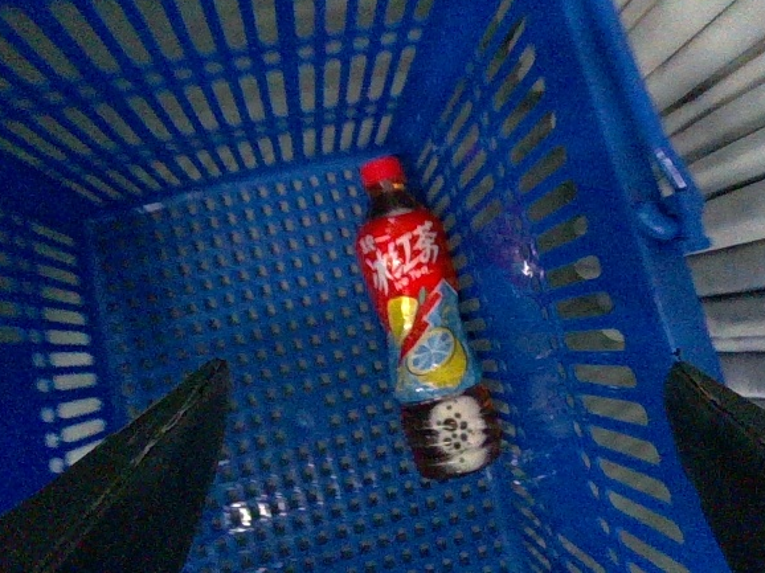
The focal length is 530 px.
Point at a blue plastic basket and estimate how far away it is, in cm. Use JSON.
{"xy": [184, 97], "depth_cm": 28.4}
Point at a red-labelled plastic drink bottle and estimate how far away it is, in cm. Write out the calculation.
Pixel: (449, 420)
Edge pixels: (376, 159), (464, 472)
Apparent size = sqrt((464 - 376)^2 + (472 - 159)^2) = 325 px
Physical size: about 22.0 cm
Depth = focal length * physical size / apparent size = 530 * 22.0 / 325 = 35.9 cm
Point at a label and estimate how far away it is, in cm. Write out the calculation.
Pixel: (403, 249)
Edge pixels: (393, 215), (441, 397)
Apparent size = sqrt((441 - 393)^2 + (397 - 215)^2) = 188 px
Physical size: about 12.3 cm
Depth = focal length * physical size / apparent size = 530 * 12.3 / 188 = 34.7 cm
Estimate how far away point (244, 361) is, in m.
0.385
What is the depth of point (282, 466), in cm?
37.5
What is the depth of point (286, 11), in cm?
24.3
